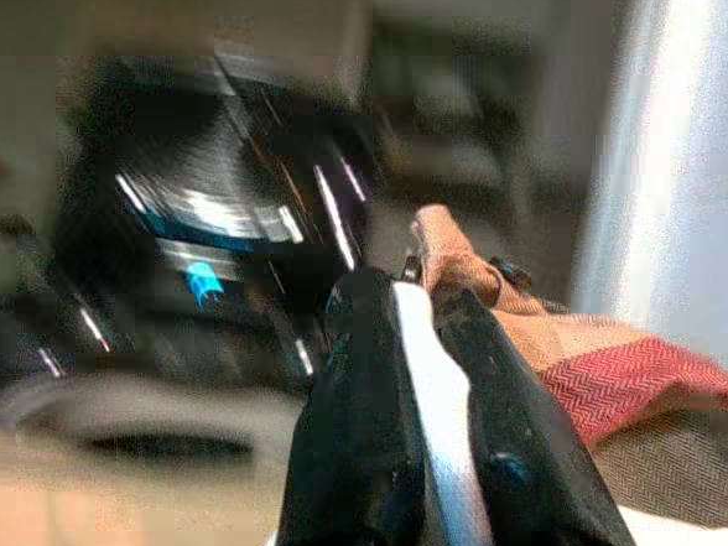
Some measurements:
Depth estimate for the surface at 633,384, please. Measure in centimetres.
That's 9 cm.
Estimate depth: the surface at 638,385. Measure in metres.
It's about 0.09 m away.
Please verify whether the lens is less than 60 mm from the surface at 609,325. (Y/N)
N
